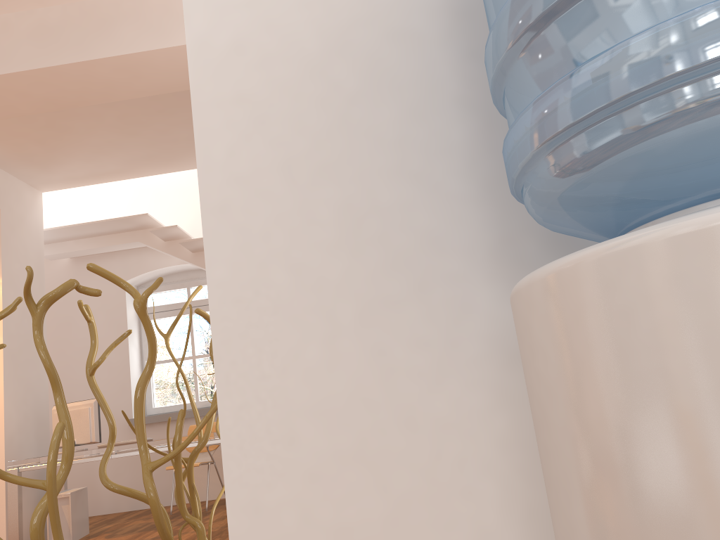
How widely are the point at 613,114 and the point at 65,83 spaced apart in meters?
4.11

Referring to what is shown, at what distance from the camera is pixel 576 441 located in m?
0.44

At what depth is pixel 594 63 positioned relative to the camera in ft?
1.45

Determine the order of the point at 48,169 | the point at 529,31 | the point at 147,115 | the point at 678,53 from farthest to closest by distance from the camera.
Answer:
the point at 48,169, the point at 147,115, the point at 529,31, the point at 678,53

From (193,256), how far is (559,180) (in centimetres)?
662

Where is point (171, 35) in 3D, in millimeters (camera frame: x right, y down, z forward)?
(-1107, -1380, 3670)

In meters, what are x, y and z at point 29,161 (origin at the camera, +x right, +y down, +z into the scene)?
(-3.05, -1.00, 5.74)

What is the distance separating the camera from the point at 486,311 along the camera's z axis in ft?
2.58

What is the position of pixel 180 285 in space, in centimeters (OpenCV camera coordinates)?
(-225, 19, 780)

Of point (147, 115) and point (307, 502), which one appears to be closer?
point (307, 502)

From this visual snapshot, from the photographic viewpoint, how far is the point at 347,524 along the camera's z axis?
29.3 inches

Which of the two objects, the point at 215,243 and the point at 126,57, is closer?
the point at 215,243

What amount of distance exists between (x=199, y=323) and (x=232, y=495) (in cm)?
905

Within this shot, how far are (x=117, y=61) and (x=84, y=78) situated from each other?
11.3 inches

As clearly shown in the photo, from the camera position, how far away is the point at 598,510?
1.40 ft

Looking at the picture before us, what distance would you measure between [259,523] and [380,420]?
7.5 inches

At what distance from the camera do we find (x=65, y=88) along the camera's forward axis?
3935mm

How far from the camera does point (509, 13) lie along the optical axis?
1.71 feet

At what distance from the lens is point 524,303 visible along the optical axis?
0.50 meters

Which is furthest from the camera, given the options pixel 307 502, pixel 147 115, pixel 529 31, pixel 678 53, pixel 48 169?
pixel 48 169

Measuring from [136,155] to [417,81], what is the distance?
18.4 ft

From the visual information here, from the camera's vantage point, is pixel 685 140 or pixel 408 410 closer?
pixel 685 140

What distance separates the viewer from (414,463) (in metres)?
0.75
